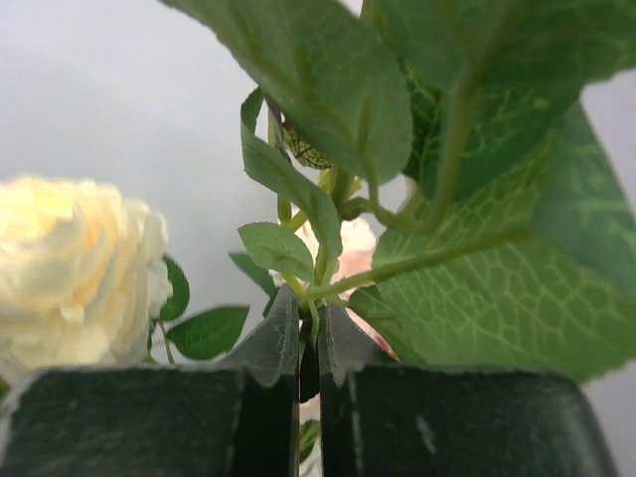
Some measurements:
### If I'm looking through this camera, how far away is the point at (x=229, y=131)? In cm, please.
44.5 centimetres.

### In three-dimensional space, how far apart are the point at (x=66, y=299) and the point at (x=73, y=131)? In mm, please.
365 millimetres.

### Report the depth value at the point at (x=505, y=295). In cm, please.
7.8 centimetres.

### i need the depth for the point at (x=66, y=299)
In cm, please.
10.7 centimetres.

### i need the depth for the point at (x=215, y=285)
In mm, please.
536 millimetres.

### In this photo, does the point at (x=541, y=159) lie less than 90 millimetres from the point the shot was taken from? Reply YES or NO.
YES.

